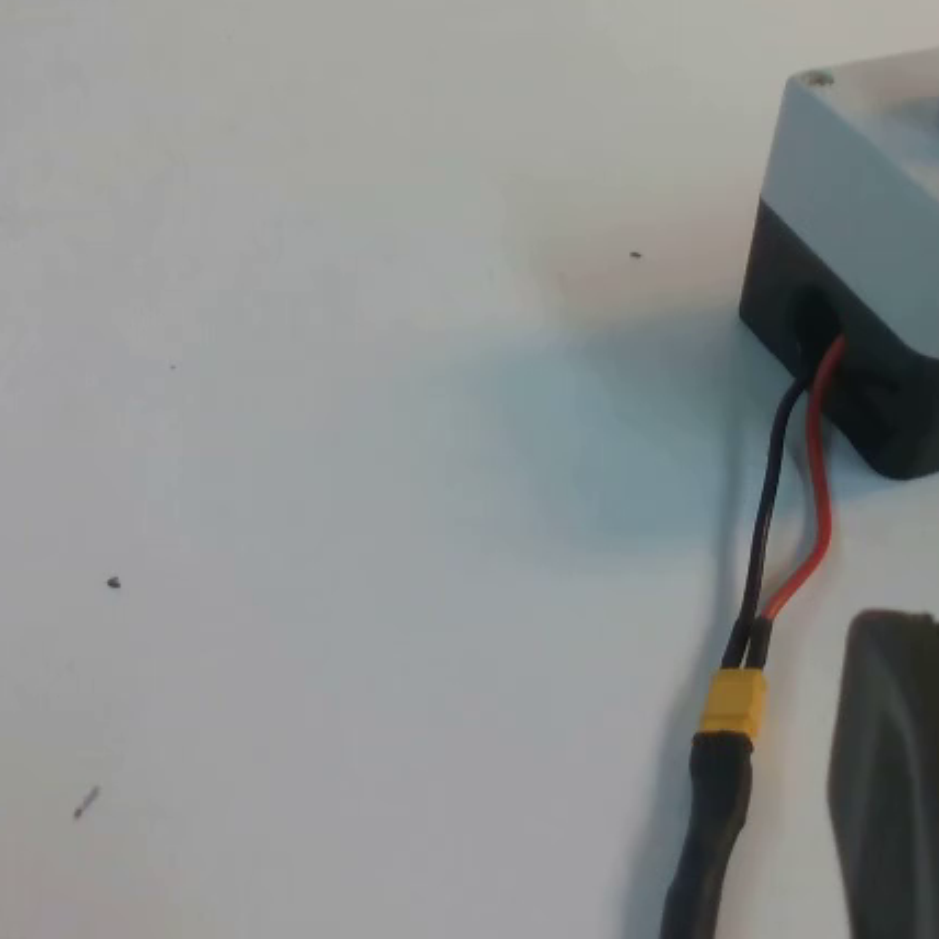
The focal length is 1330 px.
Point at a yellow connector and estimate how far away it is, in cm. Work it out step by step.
Position in the image: (733, 709)
Edges: (706, 697), (764, 707)
Size in the image = sqrt((764 - 706)^2 + (707 - 697)^2) = 59 px
Real size ≈ 1.1 cm
Depth = focal length * real size / size in the image = 1330 * 1.1 / 59 = 24.8 cm
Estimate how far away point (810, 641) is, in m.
0.271
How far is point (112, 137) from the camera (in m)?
0.417
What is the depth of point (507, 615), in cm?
27.5
